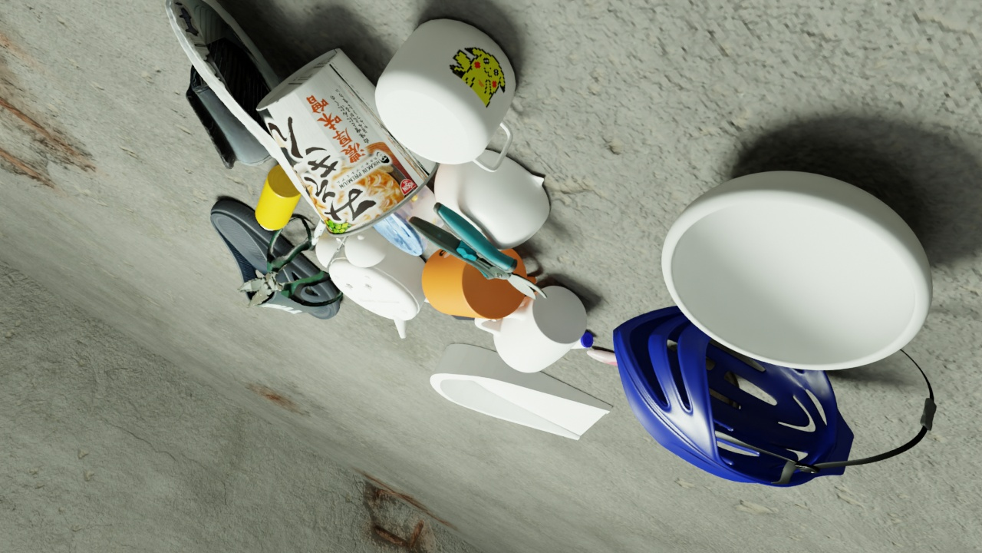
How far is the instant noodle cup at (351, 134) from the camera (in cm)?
61.1
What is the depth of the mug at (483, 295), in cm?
75.8
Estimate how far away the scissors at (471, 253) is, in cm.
65.9
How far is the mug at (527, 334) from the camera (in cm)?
78.5
